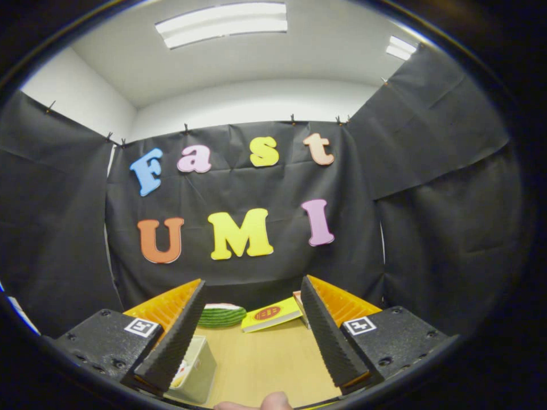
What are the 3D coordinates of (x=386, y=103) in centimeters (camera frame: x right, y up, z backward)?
(69.0, 67.1, -74.7)

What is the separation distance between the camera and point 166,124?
47.30 inches

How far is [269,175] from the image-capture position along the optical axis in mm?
1074

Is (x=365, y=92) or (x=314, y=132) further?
(x=365, y=92)

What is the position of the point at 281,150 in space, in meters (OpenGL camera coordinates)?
(0.055, 0.403, -1.131)

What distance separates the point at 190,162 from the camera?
1043mm

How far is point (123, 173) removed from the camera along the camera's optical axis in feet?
3.10

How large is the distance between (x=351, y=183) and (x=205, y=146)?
38.34 inches

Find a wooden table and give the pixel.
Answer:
[265, 359]

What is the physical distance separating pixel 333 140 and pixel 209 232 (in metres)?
1.05

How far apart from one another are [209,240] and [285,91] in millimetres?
1563

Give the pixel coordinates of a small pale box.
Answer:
[196, 370]

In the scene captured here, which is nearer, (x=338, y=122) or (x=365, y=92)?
(x=338, y=122)

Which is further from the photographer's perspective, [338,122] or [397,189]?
[338,122]

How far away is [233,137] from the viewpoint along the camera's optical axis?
1128 millimetres

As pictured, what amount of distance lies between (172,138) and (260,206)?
85.7 cm

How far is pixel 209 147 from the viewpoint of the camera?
1.10 meters

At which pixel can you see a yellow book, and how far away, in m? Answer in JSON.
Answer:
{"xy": [270, 315], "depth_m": 0.654}

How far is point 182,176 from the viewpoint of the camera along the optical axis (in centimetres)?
101.6

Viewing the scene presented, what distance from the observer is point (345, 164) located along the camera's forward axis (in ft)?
3.63
